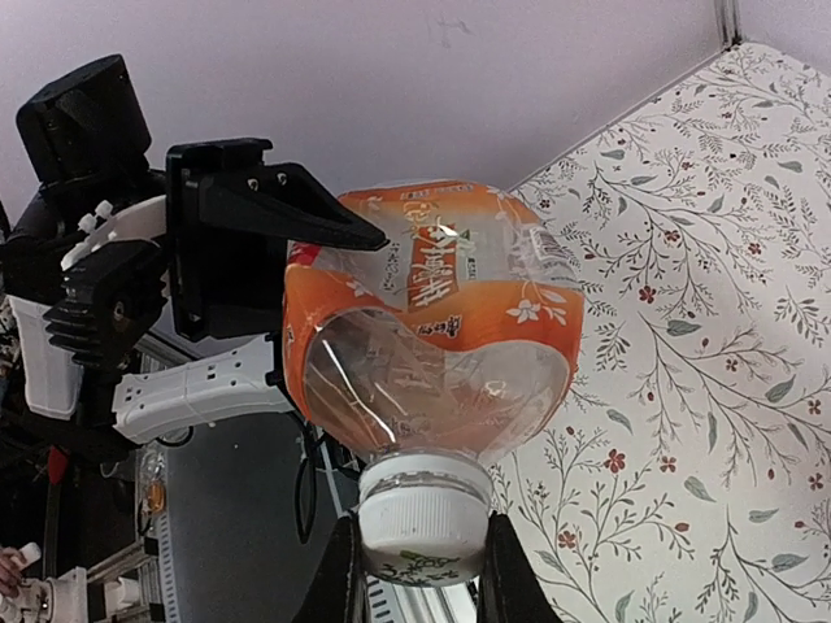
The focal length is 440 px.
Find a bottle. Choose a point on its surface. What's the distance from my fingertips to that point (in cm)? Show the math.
Where the fingertips would meet: at (423, 535), depth: about 9.3 cm
Bottle: at (431, 347), depth: about 12.8 cm
Forward = object depth - fingertip depth = 12.8 - 9.3 = 3.5 cm
Right of the fingertips: about 0.3 cm
Down from the fingertips: about -4.1 cm
Straight-line distance = sqrt(forward^2 + right^2 + down^2) = sqrt(3.5^2 + 0.3^2 + (-4.1)^2) = 5.4 cm
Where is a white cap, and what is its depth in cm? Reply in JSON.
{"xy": [425, 500], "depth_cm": 8.1}
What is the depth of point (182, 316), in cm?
20.0
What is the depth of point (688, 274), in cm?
37.4
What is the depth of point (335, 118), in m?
0.47
